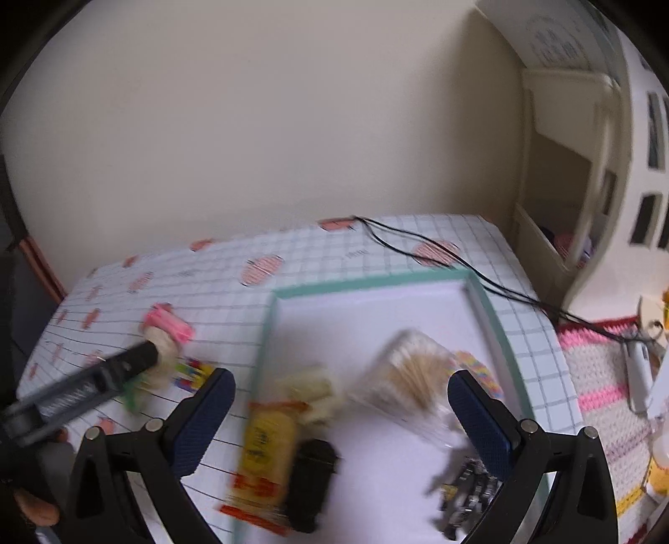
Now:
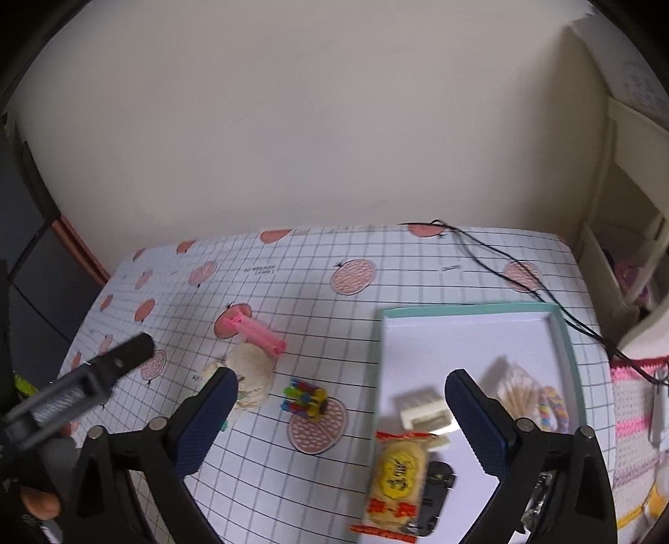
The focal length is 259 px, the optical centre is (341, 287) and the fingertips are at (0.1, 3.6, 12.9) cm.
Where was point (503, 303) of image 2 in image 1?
[407, 275]
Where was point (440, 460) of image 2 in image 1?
[320, 438]
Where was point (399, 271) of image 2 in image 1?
[304, 261]
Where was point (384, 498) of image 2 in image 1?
[243, 471]
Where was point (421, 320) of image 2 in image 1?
[316, 299]
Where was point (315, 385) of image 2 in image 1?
[209, 366]
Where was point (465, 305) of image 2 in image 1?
[364, 280]
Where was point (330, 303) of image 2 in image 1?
[236, 294]
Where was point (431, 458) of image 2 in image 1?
[305, 433]
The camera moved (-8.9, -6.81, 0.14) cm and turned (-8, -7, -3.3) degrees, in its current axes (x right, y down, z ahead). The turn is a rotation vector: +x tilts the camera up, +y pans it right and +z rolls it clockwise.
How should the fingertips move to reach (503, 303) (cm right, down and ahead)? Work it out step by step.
Same point in image 1: (407, 275)
Lens distortion: noticeable, but triangulation still works here
Corrected for the turn = (407, 275) rotated by (8, 7, 3.3) degrees = (445, 242)
Disparity in y = 242 − 303 = -61 px
Pixels from centre = 242 − 287 = -45 px
Depth = (focal length × move down − pixels from centre × move ahead) / disparity = (259 × (-6.81) − (-45) × 0.14) / (-61) = (-1763.79 − (-6.3)) / (-61) = -1757.49 / (-61) = 28.8 cm
Right of the camera ≈ 21.1 cm
Down from the camera ≈ 2.1 cm
Offset = (right, down, depth) − fingertips = (21.1, 2.1, 28.8) − (0.1, 3.6, 12.9) = (21.0, -1.5, 15.9) cm
Between the fingers? no
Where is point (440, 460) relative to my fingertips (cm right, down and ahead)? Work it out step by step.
Same point in image 1: (320, 438)
Lens distortion: too large to triangulate
Estimated depth ≈ 19.7 cm
Right of the camera ≈ 9.7 cm
Down from the camera ≈ 17.0 cm
Offset = (right, down, depth) − fingertips = (9.7, 17.0, 19.7) − (0.1, 3.6, 12.9) = (9.6, 13.4, 6.8) cm
Between the fingers? no
